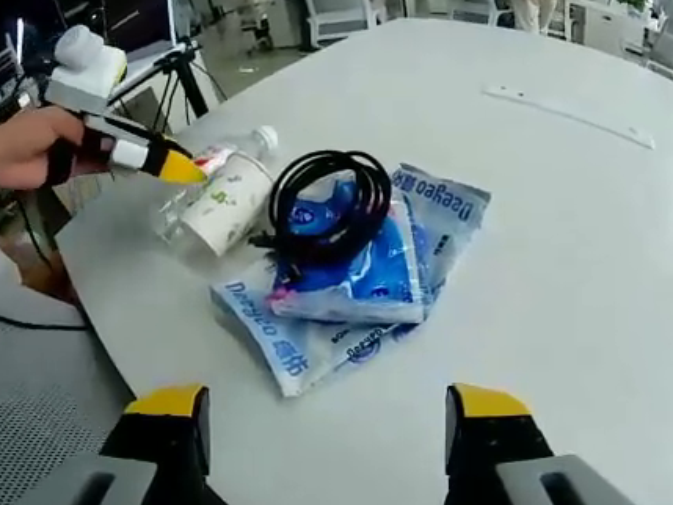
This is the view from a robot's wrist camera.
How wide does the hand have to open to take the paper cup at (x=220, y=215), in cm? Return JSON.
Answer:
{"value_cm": 5.0}
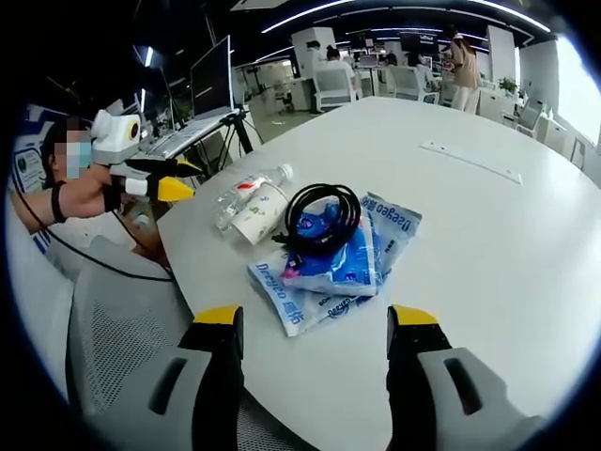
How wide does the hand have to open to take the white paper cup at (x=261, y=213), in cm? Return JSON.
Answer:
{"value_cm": 5.2}
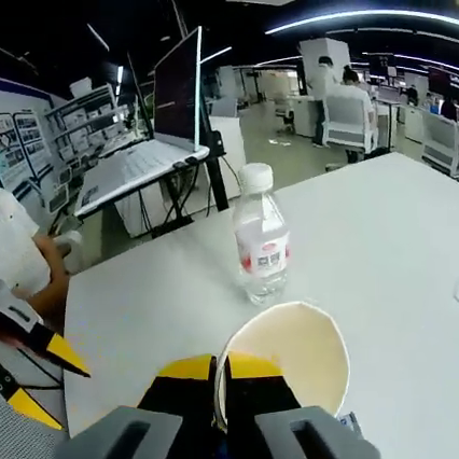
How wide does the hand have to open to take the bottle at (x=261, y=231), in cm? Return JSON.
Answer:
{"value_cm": 5.2}
